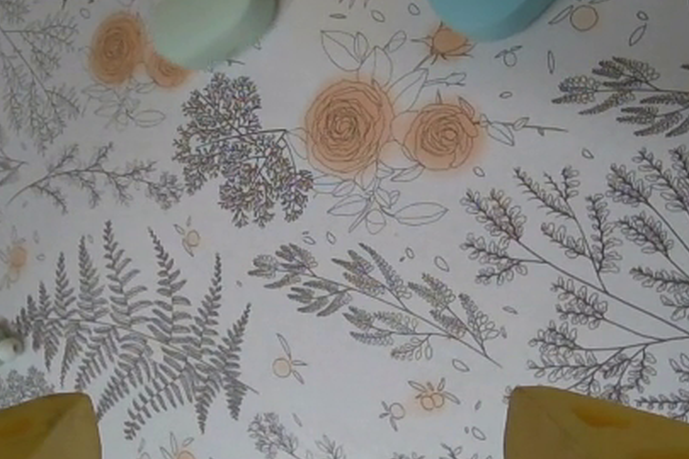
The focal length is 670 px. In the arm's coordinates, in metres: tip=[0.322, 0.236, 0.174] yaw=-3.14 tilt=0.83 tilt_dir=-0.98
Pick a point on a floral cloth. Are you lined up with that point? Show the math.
Floral cloth: at (298, 257)
Where the gripper would land if it went straight down: (538, 354)
Offset right in the image ~ -0.094 m
Offset up in the image ~ 0.039 m
Image right, in the arm's axes = (cos(yaw), sin(yaw)) = (cos(-3.14), sin(-3.14)) = (-1.000, -0.002)
Image up, in the arm's axes = (-sin(yaw), cos(yaw)) = (0.002, -1.000)
Move = offset right * image right + offset up * image up = -0.094 * (-1.000, -0.002) + 0.039 * (0.002, -1.000) = (0.094, -0.039) m
Goal = tip + move = (0.322, 0.236) + (0.094, -0.039) = (0.416, 0.197) m
Length of the move = sqrt(0.094**2 + (-0.039)**2) = 0.102 m
Lined up (within 0.02 m)? 0.102 >= 0.02, so no
